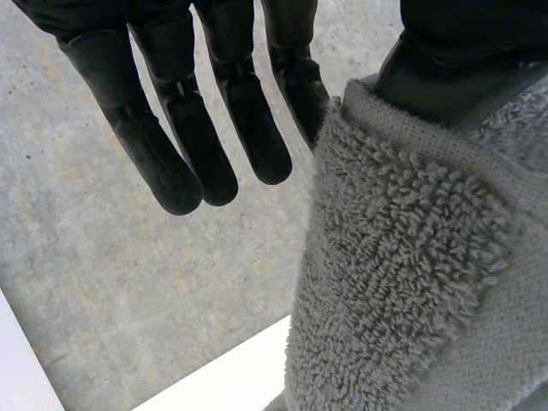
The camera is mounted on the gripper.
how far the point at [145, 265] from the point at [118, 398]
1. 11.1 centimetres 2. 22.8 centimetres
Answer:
2
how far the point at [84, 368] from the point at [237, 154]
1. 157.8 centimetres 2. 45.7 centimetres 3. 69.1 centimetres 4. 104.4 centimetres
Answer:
2
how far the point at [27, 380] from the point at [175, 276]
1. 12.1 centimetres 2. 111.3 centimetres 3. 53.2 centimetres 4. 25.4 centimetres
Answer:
4
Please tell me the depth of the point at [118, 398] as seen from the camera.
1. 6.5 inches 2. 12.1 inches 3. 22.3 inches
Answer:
3
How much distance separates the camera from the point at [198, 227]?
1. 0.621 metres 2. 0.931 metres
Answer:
1
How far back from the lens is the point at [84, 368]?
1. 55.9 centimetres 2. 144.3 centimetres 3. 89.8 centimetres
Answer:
1
